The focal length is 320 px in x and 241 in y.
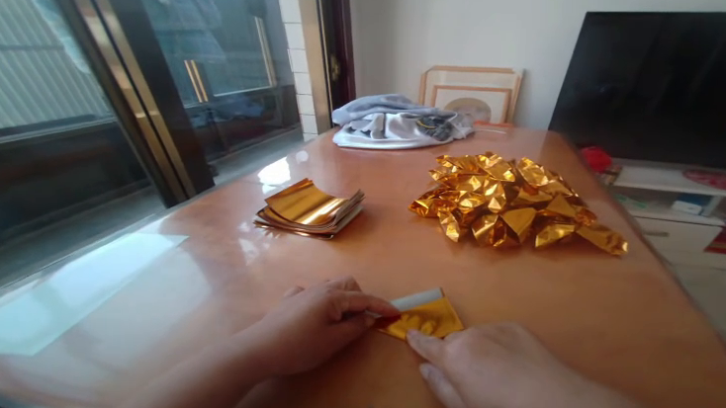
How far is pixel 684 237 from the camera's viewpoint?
124.9cm

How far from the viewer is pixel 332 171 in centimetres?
170.9

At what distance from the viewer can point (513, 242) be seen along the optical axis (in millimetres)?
457

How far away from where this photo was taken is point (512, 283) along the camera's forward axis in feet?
1.332

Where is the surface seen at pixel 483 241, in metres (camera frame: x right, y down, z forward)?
(0.184, 0.077, 0.474)

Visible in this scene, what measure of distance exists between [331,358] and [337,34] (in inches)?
57.05

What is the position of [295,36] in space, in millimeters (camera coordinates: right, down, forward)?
(-297, -968, 1310)

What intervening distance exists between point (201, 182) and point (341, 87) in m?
0.887

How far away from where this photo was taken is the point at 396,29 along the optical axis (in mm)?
1364

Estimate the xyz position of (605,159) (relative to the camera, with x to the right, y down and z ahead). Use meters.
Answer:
(1.039, -0.243, 1.203)

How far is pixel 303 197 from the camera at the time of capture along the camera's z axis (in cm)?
59.1

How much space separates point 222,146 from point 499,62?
96.08 inches

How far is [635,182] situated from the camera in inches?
43.56

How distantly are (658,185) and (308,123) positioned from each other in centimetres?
161.2

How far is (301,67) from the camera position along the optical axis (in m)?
1.452

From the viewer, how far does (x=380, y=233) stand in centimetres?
52.8

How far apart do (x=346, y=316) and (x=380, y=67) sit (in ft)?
5.009

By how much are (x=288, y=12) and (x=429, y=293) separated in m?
1.541
